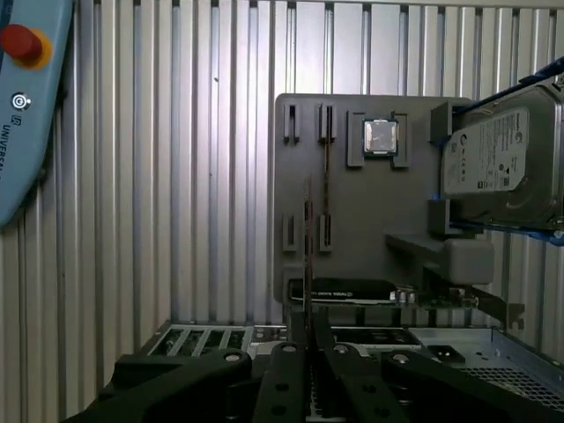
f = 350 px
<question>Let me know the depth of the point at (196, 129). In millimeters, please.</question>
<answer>359 mm</answer>
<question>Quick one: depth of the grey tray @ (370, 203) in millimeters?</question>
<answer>358 mm</answer>
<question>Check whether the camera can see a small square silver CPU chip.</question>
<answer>yes</answer>
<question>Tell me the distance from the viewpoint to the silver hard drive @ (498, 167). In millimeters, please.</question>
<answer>268 mm</answer>
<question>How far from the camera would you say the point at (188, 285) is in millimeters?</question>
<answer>365 mm</answer>
